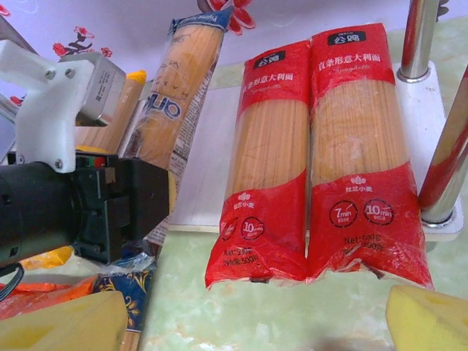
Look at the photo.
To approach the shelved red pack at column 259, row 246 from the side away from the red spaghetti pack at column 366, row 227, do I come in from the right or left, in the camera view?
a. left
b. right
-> a.
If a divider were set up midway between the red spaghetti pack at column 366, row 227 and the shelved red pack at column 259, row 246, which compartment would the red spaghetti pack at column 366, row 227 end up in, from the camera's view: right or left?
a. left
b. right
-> b.
